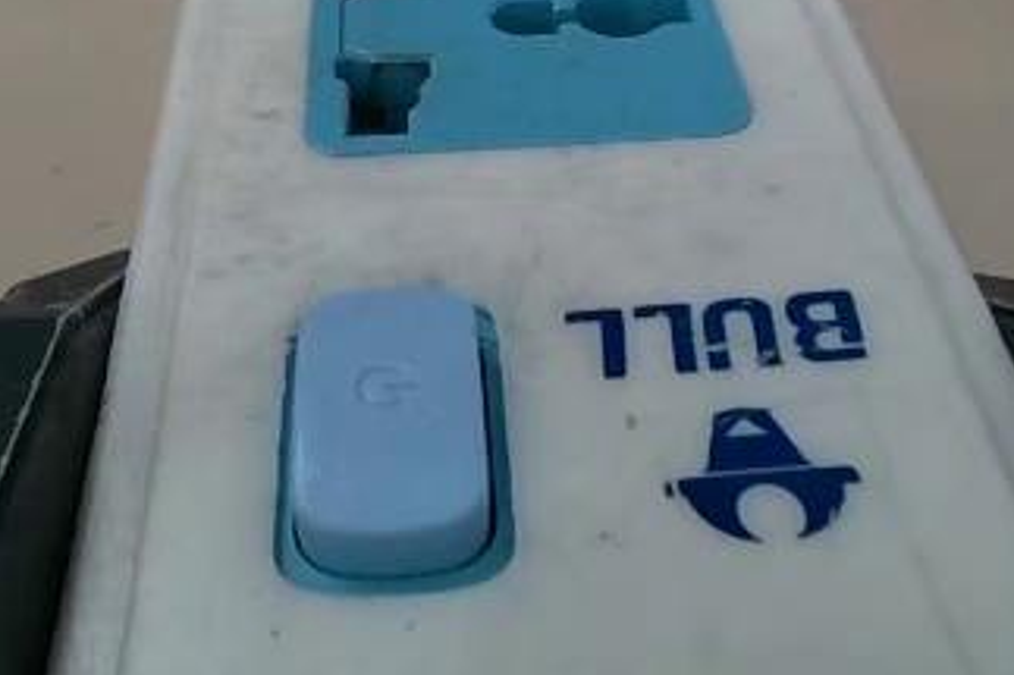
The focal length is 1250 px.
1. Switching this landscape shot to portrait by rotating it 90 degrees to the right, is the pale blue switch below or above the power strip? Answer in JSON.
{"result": "above"}
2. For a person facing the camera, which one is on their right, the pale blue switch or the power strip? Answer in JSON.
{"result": "the pale blue switch"}
